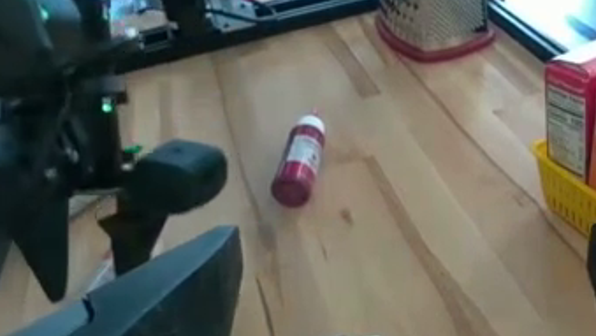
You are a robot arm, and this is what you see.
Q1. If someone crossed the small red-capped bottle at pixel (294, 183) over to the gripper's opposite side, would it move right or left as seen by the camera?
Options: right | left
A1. right

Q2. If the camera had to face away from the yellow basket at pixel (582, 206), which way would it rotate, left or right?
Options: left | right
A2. left

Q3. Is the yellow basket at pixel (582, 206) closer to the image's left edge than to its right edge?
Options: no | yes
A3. no

